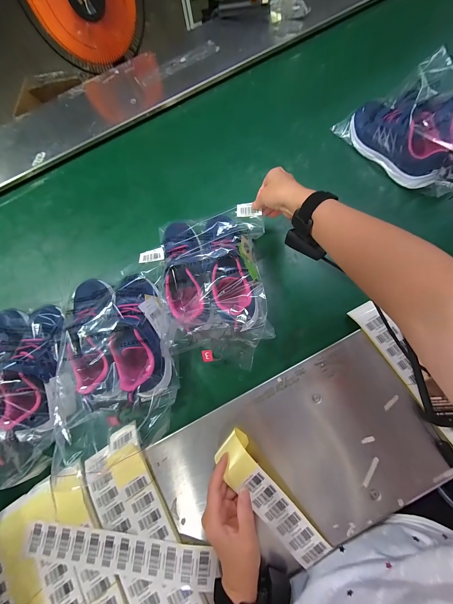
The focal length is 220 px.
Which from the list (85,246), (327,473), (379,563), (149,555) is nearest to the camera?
(379,563)

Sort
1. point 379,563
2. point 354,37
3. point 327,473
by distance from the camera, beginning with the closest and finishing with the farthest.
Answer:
point 379,563
point 327,473
point 354,37

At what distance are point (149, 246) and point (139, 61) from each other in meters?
0.64

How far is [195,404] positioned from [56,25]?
1057 millimetres

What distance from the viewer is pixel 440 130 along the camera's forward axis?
423 mm

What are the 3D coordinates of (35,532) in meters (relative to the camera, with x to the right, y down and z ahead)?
(-0.311, 0.376, 0.356)

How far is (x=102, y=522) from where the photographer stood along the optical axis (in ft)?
1.17

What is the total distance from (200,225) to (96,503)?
545 mm

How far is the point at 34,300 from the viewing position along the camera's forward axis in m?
0.53

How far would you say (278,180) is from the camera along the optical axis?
1.165 feet

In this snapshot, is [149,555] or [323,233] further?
[149,555]

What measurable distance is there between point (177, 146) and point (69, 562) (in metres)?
0.86

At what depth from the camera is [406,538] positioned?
317mm

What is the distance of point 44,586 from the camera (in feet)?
1.10

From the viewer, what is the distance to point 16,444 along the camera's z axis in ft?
1.19

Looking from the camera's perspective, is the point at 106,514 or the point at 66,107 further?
the point at 66,107

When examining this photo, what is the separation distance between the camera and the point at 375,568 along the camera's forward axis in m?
0.29

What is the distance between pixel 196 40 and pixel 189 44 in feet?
0.08

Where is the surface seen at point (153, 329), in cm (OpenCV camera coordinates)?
(-13.5, 5.1, 40.3)

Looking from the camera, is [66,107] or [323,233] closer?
[323,233]

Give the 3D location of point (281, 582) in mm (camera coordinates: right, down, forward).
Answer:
(75, 382, 298)

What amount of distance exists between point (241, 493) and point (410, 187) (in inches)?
25.81

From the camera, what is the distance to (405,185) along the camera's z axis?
47.9 centimetres
